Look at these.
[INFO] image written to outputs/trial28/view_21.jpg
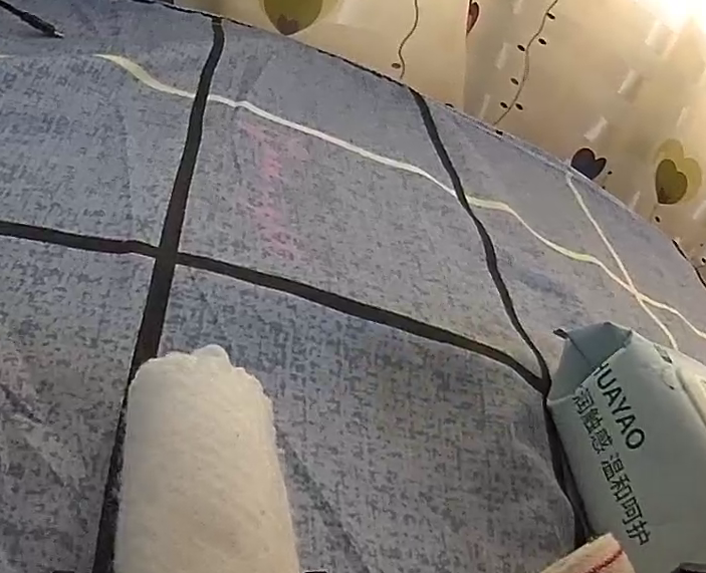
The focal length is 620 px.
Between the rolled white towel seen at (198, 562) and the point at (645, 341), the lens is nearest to the rolled white towel seen at (198, 562).
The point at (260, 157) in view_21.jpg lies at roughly 292 millimetres from the camera.
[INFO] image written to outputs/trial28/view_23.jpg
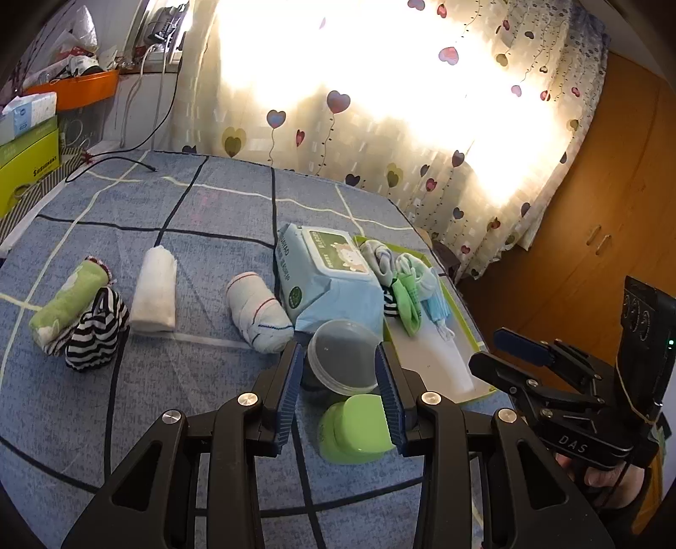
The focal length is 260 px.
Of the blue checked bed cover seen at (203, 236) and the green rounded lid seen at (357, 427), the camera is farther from the blue checked bed cover.
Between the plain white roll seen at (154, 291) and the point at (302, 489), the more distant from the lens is the plain white roll seen at (154, 291).
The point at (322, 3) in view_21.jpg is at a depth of 462 millimetres.
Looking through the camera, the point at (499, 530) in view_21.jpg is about 190 millimetres away.
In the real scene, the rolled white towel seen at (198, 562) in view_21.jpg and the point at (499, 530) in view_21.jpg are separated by 115 millimetres, point to point.
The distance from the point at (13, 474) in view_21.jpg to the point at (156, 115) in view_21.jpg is 201 millimetres.
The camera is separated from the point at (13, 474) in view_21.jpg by 123 millimetres.
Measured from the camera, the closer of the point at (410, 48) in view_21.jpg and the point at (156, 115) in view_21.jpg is the point at (156, 115) in view_21.jpg.
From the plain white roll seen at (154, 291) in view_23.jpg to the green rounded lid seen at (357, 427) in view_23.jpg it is 219 millimetres.
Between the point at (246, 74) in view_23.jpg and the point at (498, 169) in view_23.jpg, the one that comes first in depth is the point at (246, 74) in view_23.jpg.
